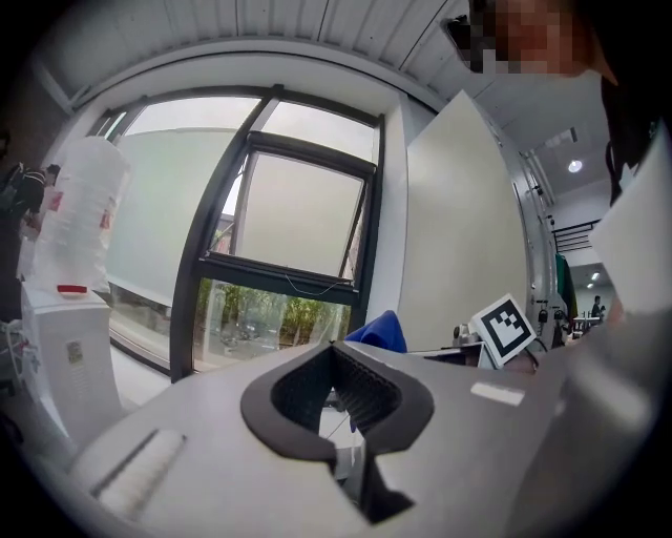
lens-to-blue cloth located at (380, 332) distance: 17.9 cm
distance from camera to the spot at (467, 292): 32.3 cm
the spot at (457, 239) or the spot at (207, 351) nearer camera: The spot at (457, 239)
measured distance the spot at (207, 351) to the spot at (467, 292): 126.1 cm
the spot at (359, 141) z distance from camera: 108.6 cm
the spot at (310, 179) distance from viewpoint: 99.1 cm
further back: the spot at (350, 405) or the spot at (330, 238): The spot at (330, 238)
